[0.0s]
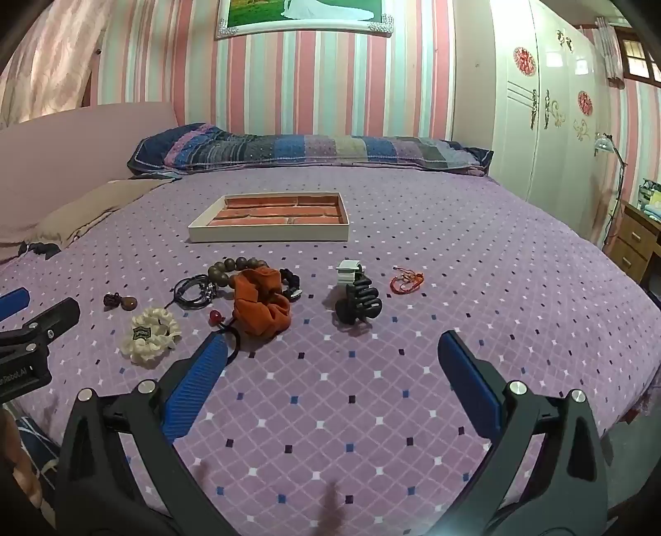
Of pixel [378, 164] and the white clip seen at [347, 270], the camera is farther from pixel [378, 164].
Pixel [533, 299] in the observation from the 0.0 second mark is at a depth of 32.0 centimetres.
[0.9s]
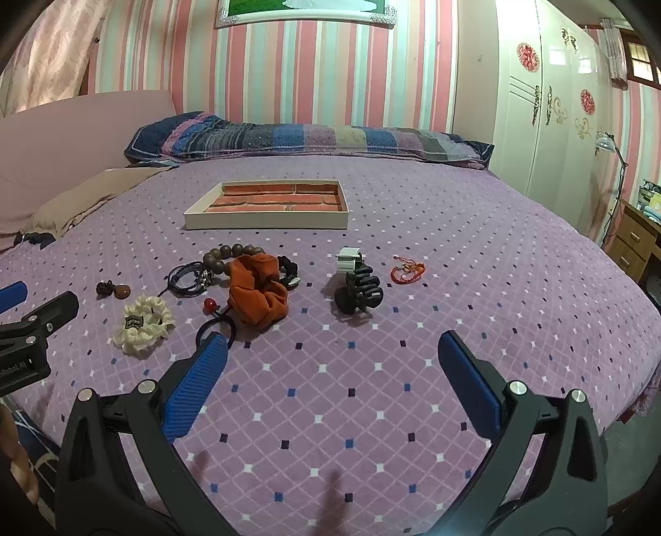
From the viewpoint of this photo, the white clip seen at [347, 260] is 29.3 centimetres away.
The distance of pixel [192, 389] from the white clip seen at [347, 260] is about 23.5 centimetres.
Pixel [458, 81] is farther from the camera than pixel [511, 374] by 122.3 centimetres.
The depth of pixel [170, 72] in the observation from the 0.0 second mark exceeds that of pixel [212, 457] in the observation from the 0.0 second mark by 120.8 centimetres.
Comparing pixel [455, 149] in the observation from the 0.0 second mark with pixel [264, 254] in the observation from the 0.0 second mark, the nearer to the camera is pixel [264, 254] in the observation from the 0.0 second mark.
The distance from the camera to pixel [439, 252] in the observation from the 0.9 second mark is 42.4 centimetres.
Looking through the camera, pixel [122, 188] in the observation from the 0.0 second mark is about 83.2 centimetres away.
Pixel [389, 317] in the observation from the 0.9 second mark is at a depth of 28.2 centimetres.
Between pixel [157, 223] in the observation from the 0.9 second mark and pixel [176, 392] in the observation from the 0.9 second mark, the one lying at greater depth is pixel [157, 223] in the observation from the 0.9 second mark.
